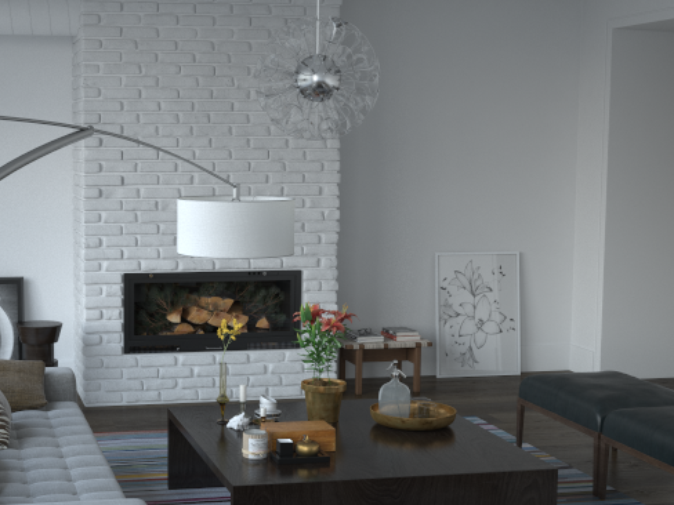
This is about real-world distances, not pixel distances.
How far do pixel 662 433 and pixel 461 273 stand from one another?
352 centimetres

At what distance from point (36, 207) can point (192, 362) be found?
57.9 inches

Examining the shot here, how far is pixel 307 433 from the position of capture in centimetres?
502

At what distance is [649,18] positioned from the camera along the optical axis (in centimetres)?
822

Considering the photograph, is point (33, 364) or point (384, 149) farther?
point (384, 149)

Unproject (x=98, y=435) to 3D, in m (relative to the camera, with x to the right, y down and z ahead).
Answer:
(-1.34, 1.04, 6.81)

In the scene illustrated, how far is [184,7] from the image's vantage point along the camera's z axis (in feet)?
24.7

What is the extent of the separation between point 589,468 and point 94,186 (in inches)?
131

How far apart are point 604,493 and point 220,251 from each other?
256 cm

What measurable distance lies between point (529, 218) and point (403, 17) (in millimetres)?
1719

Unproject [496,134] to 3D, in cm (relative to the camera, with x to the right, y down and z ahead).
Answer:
(112, -84, 891)

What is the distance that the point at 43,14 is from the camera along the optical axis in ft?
24.2

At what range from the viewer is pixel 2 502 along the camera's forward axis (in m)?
4.19

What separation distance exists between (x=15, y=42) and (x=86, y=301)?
1786mm

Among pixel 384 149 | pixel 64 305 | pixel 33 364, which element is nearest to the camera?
pixel 33 364

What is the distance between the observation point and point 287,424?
16.8 ft

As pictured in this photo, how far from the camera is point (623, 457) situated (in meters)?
6.74

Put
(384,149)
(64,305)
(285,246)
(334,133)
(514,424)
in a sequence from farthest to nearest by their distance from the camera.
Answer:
(384,149) > (64,305) > (514,424) > (334,133) > (285,246)

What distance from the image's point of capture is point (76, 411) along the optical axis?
18.5 ft

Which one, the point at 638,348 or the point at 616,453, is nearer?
the point at 616,453

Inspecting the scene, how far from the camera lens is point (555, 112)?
29.6 feet

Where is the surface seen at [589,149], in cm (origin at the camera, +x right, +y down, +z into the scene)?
(177, -73, 896)

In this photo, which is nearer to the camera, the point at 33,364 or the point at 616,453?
the point at 33,364
